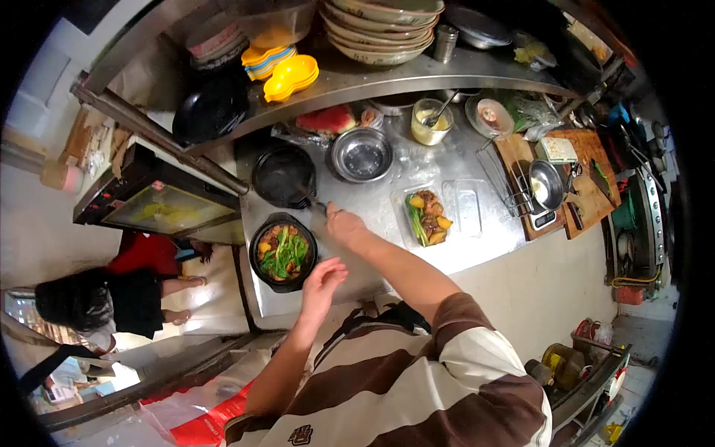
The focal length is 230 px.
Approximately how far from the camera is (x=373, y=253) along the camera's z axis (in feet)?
1.264

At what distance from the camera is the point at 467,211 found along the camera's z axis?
567 mm

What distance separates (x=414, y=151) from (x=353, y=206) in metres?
0.246

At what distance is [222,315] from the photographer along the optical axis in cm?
140.0

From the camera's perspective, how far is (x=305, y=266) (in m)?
0.564

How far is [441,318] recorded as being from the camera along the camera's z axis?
0.903 ft

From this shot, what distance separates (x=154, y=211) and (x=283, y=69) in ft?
1.701

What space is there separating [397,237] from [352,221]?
171 mm

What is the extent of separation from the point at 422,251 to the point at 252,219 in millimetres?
492

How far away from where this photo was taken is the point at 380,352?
35.7 cm

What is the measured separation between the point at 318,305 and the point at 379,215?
30.6 cm

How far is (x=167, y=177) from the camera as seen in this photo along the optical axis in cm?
40.6

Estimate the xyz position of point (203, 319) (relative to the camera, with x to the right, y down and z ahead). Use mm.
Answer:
(-1001, 634, 1419)

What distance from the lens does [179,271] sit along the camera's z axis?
1.519 metres

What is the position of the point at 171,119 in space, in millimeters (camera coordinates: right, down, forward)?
(-341, -236, 333)

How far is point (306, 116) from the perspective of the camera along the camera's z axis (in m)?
0.609

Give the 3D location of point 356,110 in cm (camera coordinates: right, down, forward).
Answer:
(6.1, -39.0, 64.5)
